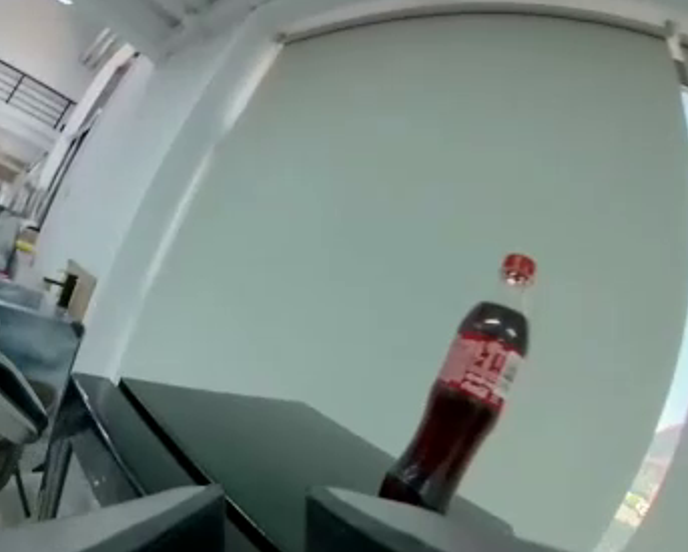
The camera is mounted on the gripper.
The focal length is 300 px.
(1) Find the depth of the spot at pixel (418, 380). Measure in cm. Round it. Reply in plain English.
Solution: The camera depth at the spot at pixel (418, 380) is 69 cm.
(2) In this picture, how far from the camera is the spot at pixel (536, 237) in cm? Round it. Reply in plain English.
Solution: Measured from the camera, the spot at pixel (536, 237) is 71 cm away.
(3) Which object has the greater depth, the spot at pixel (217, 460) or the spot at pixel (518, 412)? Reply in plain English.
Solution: Of the spot at pixel (217, 460) and the spot at pixel (518, 412), the one farther from the camera is the spot at pixel (518, 412).
